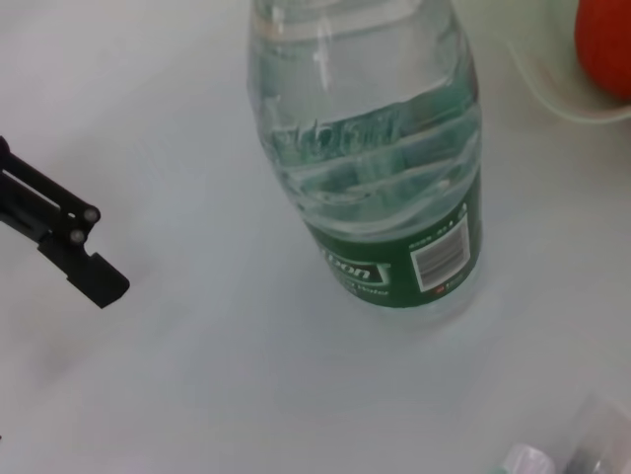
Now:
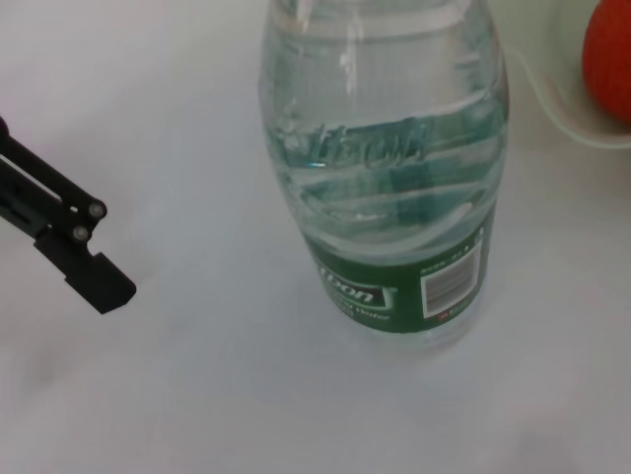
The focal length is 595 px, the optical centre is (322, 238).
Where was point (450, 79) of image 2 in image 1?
[415, 69]
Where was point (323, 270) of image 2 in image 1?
[324, 251]
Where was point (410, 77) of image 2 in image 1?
[378, 70]
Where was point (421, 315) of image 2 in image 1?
[418, 289]
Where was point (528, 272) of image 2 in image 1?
[525, 245]
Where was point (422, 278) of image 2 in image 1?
[412, 253]
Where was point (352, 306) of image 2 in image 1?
[354, 284]
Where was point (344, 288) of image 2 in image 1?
[344, 267]
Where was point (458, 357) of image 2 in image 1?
[461, 329]
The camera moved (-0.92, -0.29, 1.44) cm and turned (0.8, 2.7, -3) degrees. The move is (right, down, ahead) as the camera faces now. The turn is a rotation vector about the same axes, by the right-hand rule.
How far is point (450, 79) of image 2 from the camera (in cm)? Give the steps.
Same point in image 1: (415, 69)
Lens distortion: small
Corrected for the turn = (415, 69) rotated by (-0.8, -2.7, 3) degrees = (395, 83)
Disparity in x = 395 − 450 = -55 px
Pixels from centre = 395 − 322 = 73 px
Depth = (focal length × move right − pixels from centre × move ahead) / disparity = (595 × (-0.92) − 73 × 1.44) / (-55) = (-547.4 − 105.12) / (-55) = -652.52 / (-55) = 11.9 cm
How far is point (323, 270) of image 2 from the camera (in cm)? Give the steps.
Same point in image 1: (324, 251)
Lens distortion: small
Corrected for the turn = (324, 251) rotated by (-0.8, -2.7, 3) degrees = (295, 259)
Disparity in x = 295 − 323 = -28 px
Pixels from centre = 295 − 322 = -27 px
Depth = (focal length × move right − pixels from centre × move ahead) / disparity = (595 × (-0.92) − (-27) × 1.44) / (-28) = (-547.4 − (-38.88)) / (-28) = -508.52 / (-28) = 18.2 cm
